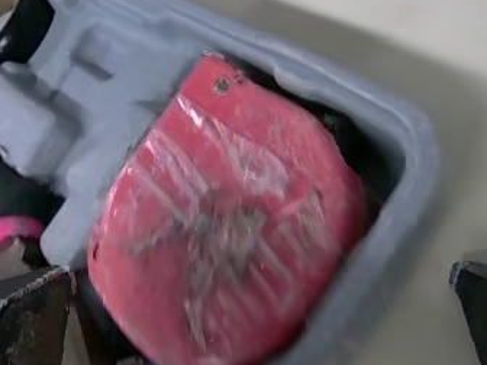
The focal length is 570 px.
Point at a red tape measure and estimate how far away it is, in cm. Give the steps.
Location: (222, 228)
Edge pixels: (141, 351), (305, 109)
Size in the image = √((305 - 141)² + (351 - 109)²) = 292 px
True size ≈ 5.4 cm
Distance from the camera = focal length × true size / size in the image = 570 × 5.4 / 292 = 10.5 cm
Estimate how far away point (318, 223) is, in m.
0.09
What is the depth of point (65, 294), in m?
0.10
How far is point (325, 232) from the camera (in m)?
0.09
